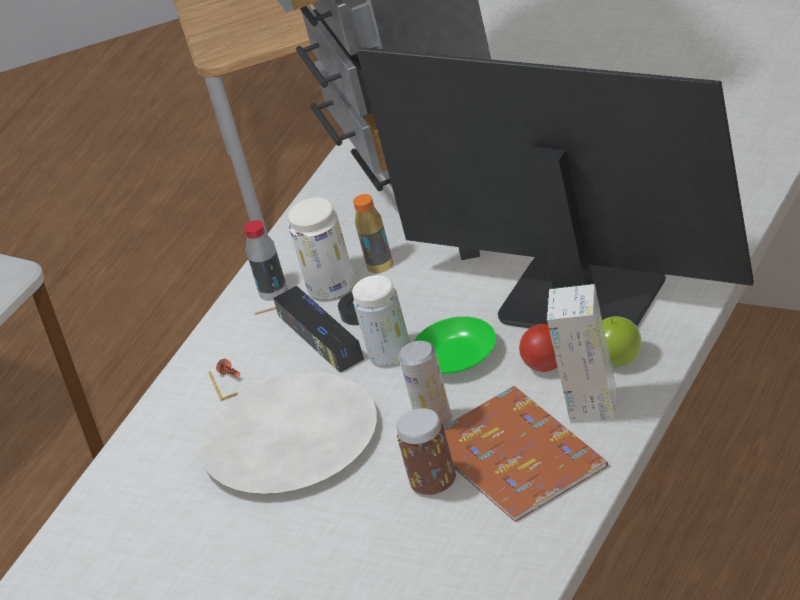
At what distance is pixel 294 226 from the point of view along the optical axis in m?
3.995

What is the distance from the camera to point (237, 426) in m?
3.859

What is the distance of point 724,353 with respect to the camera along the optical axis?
16.221ft

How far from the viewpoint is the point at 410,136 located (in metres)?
3.883

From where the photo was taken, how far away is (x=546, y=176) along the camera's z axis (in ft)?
12.376

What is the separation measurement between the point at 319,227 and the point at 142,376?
1364 mm

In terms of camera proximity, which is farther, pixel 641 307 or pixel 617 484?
pixel 641 307

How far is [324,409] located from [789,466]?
3.754 ft

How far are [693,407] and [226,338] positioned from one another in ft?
3.737

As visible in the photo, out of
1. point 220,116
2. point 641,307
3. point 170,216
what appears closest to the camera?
point 641,307

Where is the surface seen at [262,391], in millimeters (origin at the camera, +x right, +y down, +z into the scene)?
(-203, 135, 3902)

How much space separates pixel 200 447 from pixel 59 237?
1981 millimetres

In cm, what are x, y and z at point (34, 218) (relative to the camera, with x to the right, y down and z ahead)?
(-80.4, -17.9, 580.2)

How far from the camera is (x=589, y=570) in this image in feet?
14.963

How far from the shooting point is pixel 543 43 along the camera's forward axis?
178.06 inches

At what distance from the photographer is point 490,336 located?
388.5 cm

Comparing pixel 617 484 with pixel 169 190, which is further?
pixel 169 190
